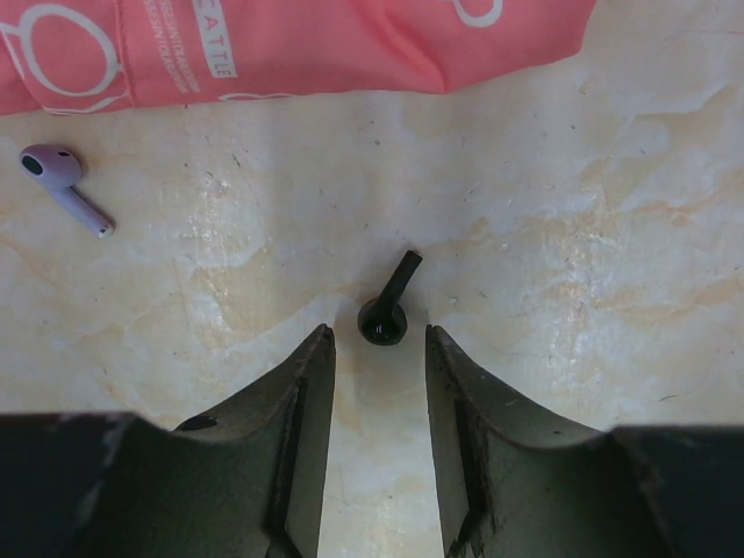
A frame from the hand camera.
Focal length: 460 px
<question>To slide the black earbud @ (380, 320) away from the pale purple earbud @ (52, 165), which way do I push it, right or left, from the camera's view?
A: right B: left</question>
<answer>A</answer>
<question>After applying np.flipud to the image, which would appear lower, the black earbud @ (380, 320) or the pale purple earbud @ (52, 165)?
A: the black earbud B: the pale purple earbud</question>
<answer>B</answer>
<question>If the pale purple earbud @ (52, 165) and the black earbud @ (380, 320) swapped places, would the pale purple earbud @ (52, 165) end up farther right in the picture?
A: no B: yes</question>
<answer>B</answer>
